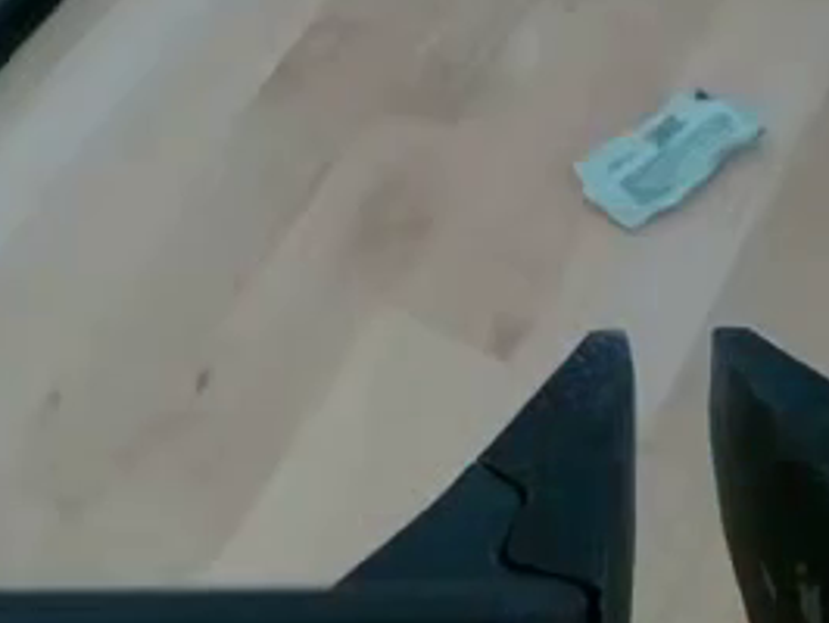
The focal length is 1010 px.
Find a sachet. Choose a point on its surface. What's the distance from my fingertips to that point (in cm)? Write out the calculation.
Where the fingertips would meet: pixel (660, 362), depth ≈ 11.0 cm
Sachet: pixel (665, 157), depth ≈ 33.0 cm
Forward = object depth − fingertip depth = 33.0 − 11.0 = 22.0 cm
Right of the fingertips ≈ 2.2 cm
Down from the fingertips ≈ -2.8 cm
Distance = √(forward² + right² + down²) = √(22.0² + 2.2² + (-2.8)²) = 22.3 cm
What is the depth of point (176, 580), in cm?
28.6
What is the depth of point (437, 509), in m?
0.067
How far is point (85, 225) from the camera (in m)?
0.356
